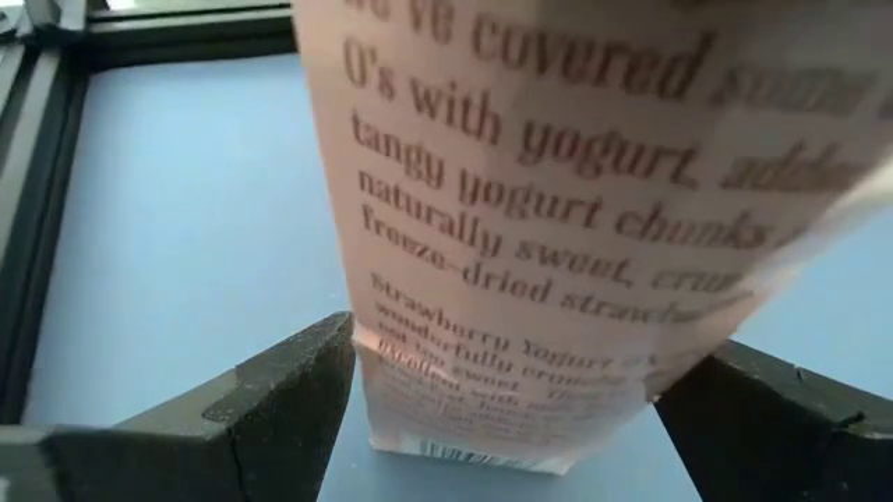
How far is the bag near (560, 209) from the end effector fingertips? Close to 6.8 centimetres.
